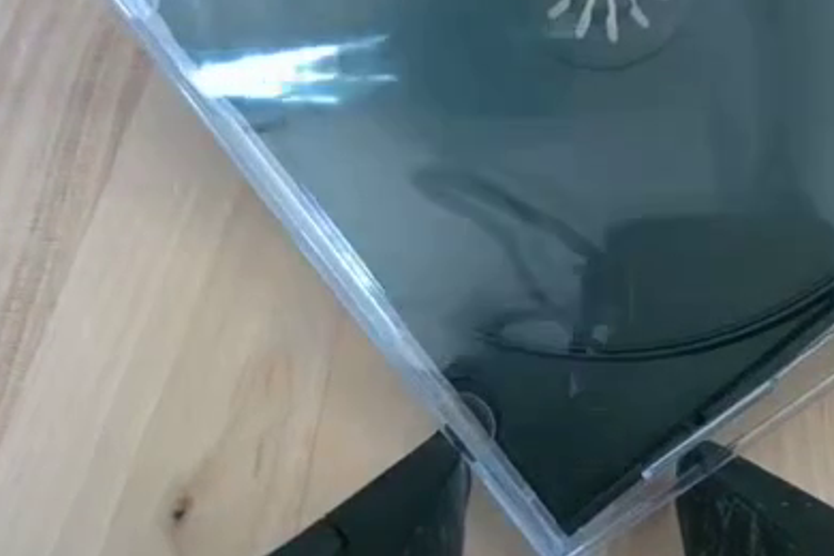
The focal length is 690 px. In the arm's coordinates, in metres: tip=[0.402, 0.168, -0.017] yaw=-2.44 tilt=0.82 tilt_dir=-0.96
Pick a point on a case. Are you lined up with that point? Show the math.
Case: at (640, 191)
Spot straight below the gripper: (572, 482)
Error right in the image ≈ 0.009 m
Error up in the image ≈ 0.041 m
Image right, in the arm's axes = (cos(yaw), sin(yaw)) = (cos(-2.44), sin(-2.44)) = (-0.764, -0.645)
Image up, in the arm's axes = (-sin(yaw), cos(yaw)) = (0.645, -0.764)
Move = error right · image right + error up · image up = 0.009 · (-0.764, -0.645) + 0.041 · (0.645, -0.764) = (0.020, -0.037) m
Target = tip + move = (0.402, 0.168) + (0.020, -0.037) = (0.422, 0.131) m
Length of the move = √(0.020² + (-0.037)²) = 0.042 m
Lined up (within 0.02 m)? 0.042 ≥ 0.02, so no
